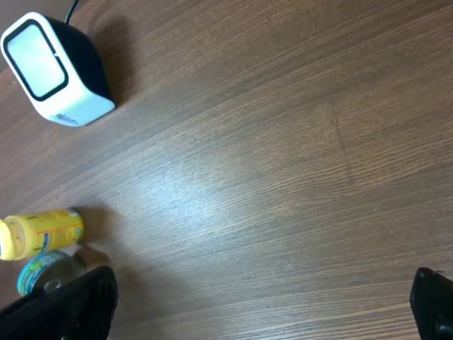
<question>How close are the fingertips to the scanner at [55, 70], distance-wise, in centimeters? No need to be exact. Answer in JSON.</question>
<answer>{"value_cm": 41}</answer>
